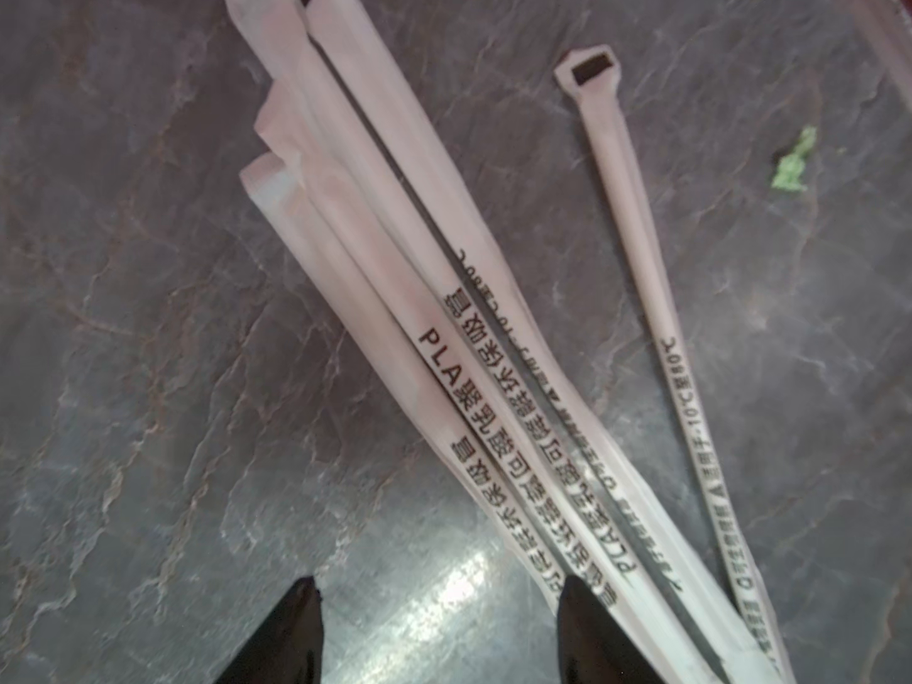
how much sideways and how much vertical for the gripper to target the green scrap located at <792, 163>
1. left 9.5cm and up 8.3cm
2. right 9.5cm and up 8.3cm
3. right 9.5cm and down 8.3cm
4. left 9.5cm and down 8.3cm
2. right 9.5cm and up 8.3cm
